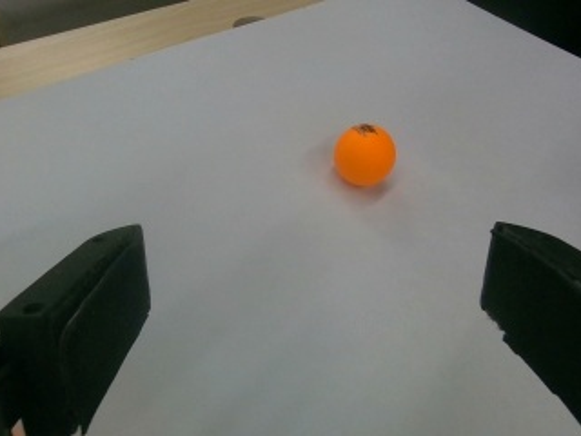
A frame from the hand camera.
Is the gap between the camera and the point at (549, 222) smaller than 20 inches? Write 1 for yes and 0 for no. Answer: 1
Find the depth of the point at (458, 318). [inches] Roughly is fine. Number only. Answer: 9
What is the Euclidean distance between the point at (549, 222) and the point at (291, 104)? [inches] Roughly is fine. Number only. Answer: 8
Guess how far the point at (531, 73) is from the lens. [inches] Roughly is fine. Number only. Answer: 16
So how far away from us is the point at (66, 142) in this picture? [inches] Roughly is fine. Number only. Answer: 10
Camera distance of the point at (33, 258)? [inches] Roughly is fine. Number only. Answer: 8
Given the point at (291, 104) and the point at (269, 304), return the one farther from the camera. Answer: point at (291, 104)
